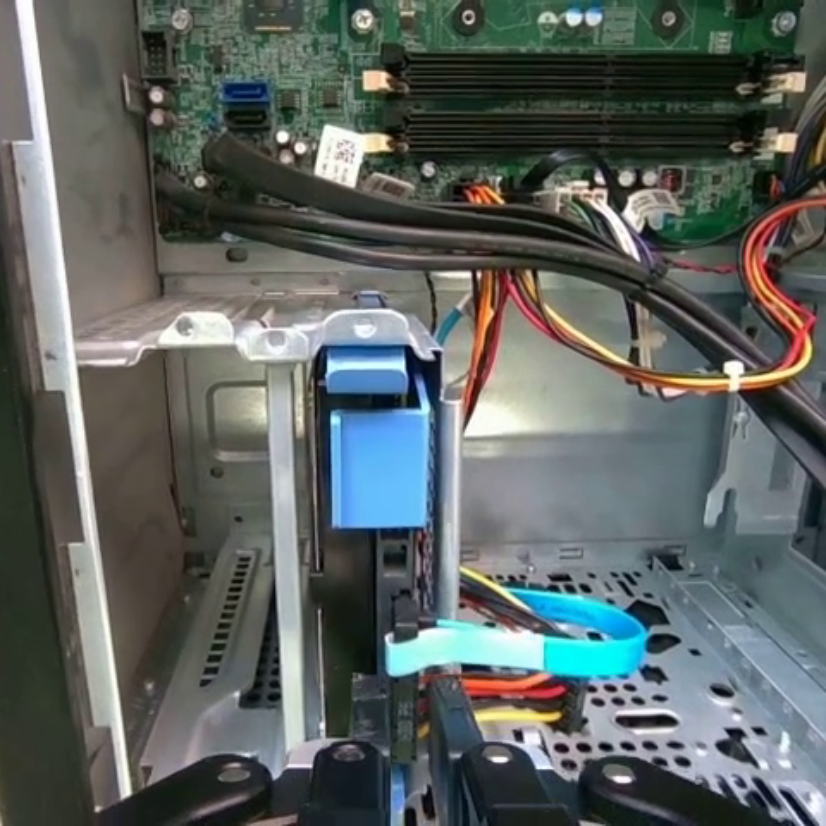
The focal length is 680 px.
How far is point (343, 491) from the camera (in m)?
0.148
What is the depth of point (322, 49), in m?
0.249
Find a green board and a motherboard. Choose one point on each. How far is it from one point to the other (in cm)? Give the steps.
Green board: at (317, 61), depth ≈ 25.0 cm
Motherboard: at (462, 90), depth ≈ 25.0 cm
Difference in the image plane ≈ 5.5 cm
Depth difference = 25.0 - 25.0 = 0.0 cm
Straight-line distance = sqrt(difference in the image plane^2 + depth difference^2) = sqrt(5.5^2 + 0.0^2) = 5.5 cm
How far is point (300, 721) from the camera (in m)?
0.168
